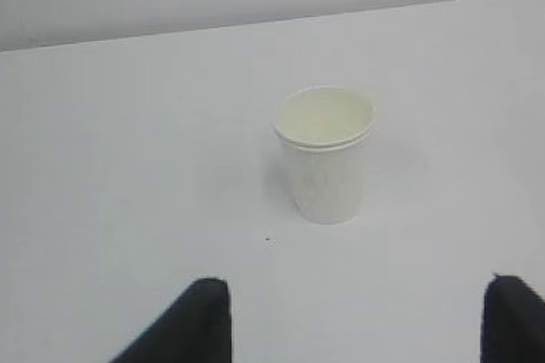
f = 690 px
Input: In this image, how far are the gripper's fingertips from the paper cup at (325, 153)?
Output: 363 mm
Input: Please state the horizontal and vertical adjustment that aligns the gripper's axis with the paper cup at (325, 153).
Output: 17 mm to the left, then 104 mm down
